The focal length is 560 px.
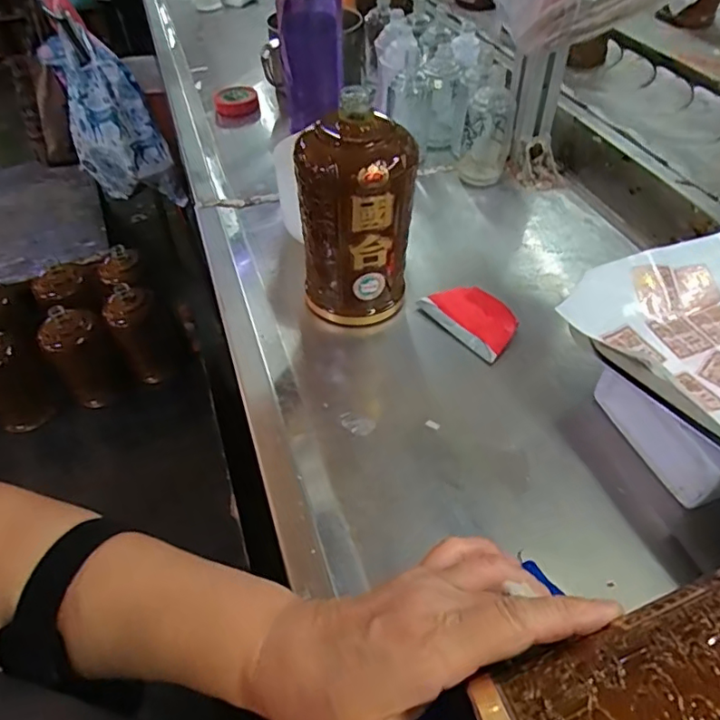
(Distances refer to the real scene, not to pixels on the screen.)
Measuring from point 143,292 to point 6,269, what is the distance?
0.665 metres

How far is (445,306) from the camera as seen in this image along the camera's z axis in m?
0.501

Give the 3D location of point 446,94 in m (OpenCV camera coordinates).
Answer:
(0.110, -0.338, 0.708)

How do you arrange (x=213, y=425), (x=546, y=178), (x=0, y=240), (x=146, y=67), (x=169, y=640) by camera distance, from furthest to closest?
1. (x=146, y=67)
2. (x=0, y=240)
3. (x=213, y=425)
4. (x=546, y=178)
5. (x=169, y=640)

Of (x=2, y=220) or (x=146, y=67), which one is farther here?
(x=146, y=67)

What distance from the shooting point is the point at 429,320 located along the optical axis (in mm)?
510

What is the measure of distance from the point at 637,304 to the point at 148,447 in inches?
29.88

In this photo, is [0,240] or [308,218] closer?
[308,218]

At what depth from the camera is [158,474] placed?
2.844 ft

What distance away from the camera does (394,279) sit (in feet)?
1.616

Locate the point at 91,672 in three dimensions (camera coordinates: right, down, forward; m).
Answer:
(-0.132, 0.153, 0.272)

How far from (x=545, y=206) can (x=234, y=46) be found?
2.693 ft

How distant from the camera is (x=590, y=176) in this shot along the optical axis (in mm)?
681

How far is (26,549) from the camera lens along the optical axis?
0.295 meters

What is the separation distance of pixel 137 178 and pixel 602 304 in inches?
35.47

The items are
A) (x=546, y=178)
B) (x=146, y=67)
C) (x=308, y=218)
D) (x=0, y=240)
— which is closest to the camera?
(x=308, y=218)

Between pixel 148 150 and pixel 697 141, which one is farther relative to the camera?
pixel 148 150

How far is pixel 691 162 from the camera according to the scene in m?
0.630

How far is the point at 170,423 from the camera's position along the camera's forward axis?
3.030 feet

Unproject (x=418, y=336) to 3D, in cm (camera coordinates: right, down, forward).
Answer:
(5.4, -2.1, 51.5)

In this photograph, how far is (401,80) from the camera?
0.633m

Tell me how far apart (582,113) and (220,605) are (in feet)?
2.232

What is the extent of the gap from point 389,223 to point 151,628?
12.12 inches
